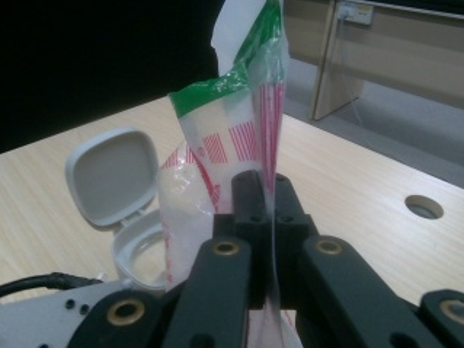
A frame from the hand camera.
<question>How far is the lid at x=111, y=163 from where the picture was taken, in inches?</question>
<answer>9.6 in</answer>
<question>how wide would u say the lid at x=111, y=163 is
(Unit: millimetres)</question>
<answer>74 mm</answer>
